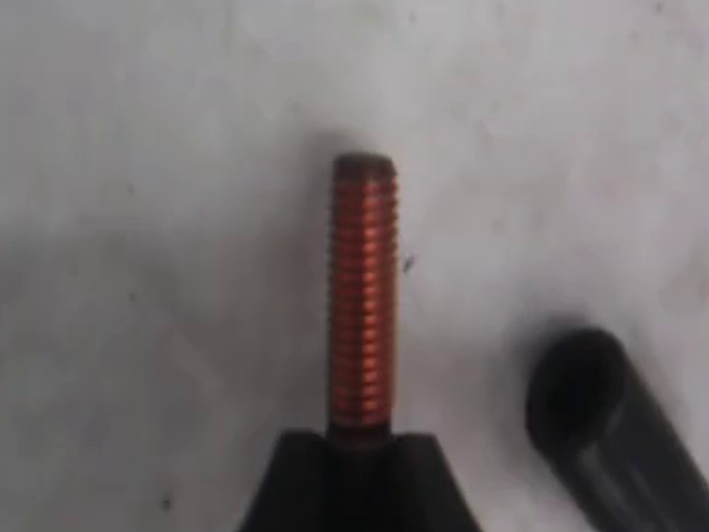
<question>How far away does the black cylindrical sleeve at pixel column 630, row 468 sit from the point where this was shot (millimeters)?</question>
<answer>I'd estimate 129 mm.</answer>
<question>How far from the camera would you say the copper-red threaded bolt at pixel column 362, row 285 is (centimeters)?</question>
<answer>It's 11.3 cm away.</answer>
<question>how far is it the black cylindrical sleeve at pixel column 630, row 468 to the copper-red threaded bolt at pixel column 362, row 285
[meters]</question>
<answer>The distance is about 0.048 m.</answer>
